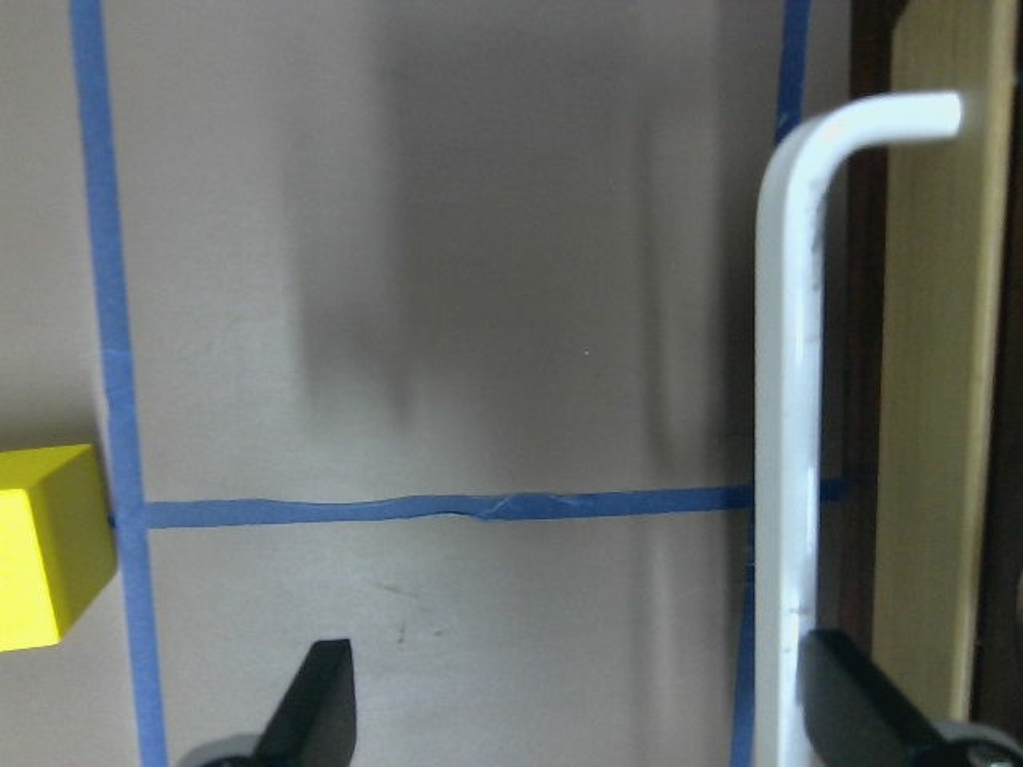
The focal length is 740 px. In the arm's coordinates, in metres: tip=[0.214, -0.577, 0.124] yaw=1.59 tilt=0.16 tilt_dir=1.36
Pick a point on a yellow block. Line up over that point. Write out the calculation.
Yellow block: pixel (58, 560)
Spot straight below the gripper: (497, 485)
Gap right in the picture ~ -0.142 m
Gap up in the picture ~ -0.002 m
Picture right, in the arm's axes = (cos(yaw), sin(yaw)) = (cos(1.59), sin(1.59)) = (-0.019, 1.000)
Picture up, in the arm's axes = (-sin(yaw), cos(yaw)) = (-1.000, -0.019)
Move = gap right * picture right + gap up * picture up = -0.142 * (-0.019, 1.000) + (-0.002) * (-1.000, -0.019) = (0.005, -0.142) m
Goal = tip + move = (0.214, -0.577) + (0.005, -0.142) = (0.219, -0.719) m
Distance to move = sqrt(0.005**2 + (-0.142)**2) = 0.142 m
Lined up already (within 0.02 m)? 0.142 >= 0.02, so no
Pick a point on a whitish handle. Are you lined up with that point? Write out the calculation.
Whitish handle: pixel (804, 163)
Spot straight below the gripper: (497, 485)
Gap right in the picture ~ 0.050 m
Gap up in the picture ~ 0.102 m
Picture right, in the arm's axes = (cos(yaw), sin(yaw)) = (cos(1.59), sin(1.59)) = (-0.019, 1.000)
Picture up, in the arm's axes = (-sin(yaw), cos(yaw)) = (-1.000, -0.019)
Move = gap right * picture right + gap up * picture up = 0.050 * (-0.019, 1.000) + 0.102 * (-1.000, -0.019) = (-0.103, 0.048) m
Goal = tip + move = (0.214, -0.577) + (-0.103, 0.048) = (0.111, -0.529) m
Distance to move = sqrt((-0.103)**2 + 0.048**2) = 0.114 m
Lined up (within 0.02 m)? 0.114 >= 0.02, so no
